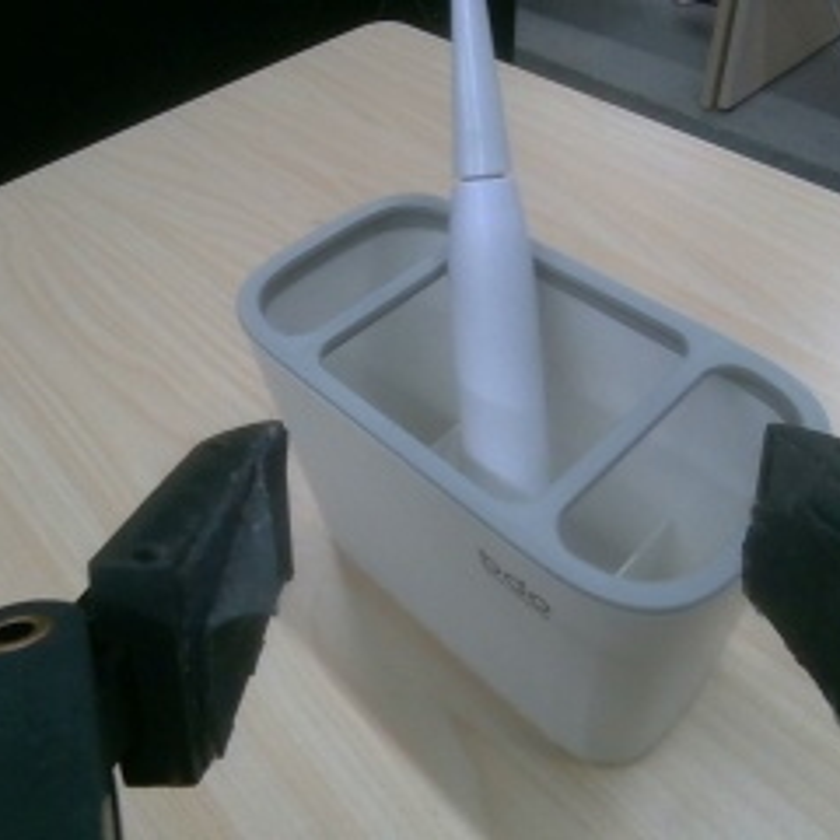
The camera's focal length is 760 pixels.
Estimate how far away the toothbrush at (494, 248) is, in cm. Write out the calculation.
Physical size ≈ 2.1 cm
Edges: (451, 251), (531, 246)
Apparent size = √((531 - 451)² + (251 - 246)²) = 80 px
Depth = focal length · physical size / apparent size = 760 · 2.1 / 80 = 19.9 cm
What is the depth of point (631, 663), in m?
0.16
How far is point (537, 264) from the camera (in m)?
0.21
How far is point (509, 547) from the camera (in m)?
0.15
